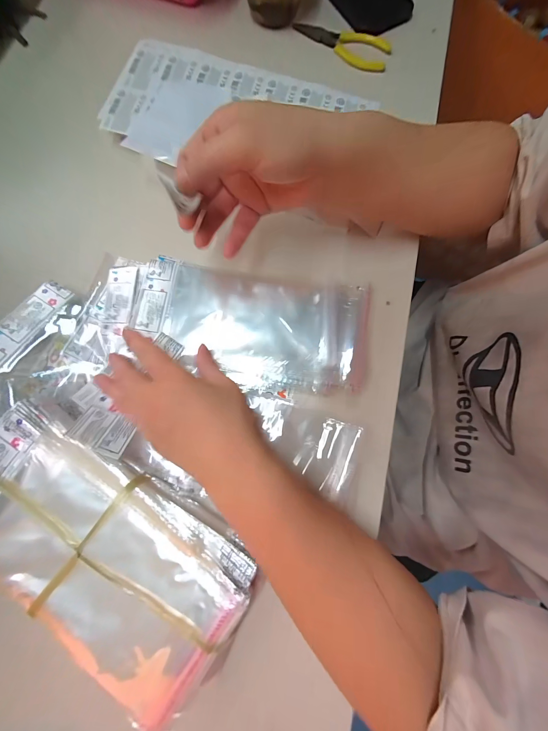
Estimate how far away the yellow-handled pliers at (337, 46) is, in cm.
37.2
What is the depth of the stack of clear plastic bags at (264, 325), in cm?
29.1
